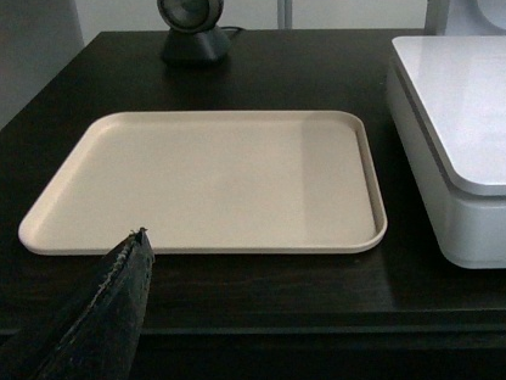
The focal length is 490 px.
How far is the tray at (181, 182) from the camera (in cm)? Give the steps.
Real size ≈ 30.3 cm
Opposite edges: (49, 183), (376, 181)
Apparent size = √((376 − 49)² + (183 − 181)²) = 327 px
Distance = focal length × real size / apparent size = 490 × 30.3 / 327 = 45.4 cm
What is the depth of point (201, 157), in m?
0.508
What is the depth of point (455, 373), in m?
0.368
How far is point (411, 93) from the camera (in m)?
0.453
